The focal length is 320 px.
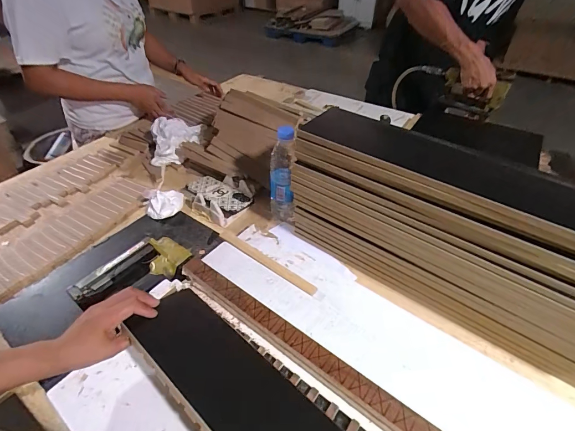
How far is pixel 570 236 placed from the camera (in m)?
0.371

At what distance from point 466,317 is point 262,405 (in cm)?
36.1

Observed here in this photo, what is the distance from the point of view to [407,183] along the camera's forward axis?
1.480ft

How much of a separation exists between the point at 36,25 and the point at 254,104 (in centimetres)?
60.0

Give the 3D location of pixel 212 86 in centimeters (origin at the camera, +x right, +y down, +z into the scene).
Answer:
(-25.6, -44.0, 109.7)

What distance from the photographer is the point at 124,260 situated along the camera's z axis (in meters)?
0.610

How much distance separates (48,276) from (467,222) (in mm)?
724

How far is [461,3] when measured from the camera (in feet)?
3.071

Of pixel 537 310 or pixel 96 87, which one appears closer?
pixel 537 310

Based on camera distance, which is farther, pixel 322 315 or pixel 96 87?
pixel 96 87

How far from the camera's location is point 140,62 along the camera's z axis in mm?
1023

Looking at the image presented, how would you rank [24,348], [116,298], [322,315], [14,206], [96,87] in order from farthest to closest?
1. [96,87]
2. [14,206]
3. [322,315]
4. [116,298]
5. [24,348]

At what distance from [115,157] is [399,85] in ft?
3.077

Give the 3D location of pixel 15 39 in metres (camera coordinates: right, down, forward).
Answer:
(-0.675, -0.438, 0.796)

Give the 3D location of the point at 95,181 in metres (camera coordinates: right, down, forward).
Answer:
(-0.489, -0.086, 0.815)

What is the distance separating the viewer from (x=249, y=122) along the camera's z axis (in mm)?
806

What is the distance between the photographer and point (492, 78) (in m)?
0.902

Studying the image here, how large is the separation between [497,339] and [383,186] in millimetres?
313

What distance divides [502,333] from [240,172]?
60.8cm

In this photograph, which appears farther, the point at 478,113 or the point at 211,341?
the point at 478,113

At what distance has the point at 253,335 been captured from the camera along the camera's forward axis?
1.695 ft

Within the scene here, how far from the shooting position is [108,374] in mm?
465

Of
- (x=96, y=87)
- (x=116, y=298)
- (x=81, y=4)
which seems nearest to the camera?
(x=116, y=298)
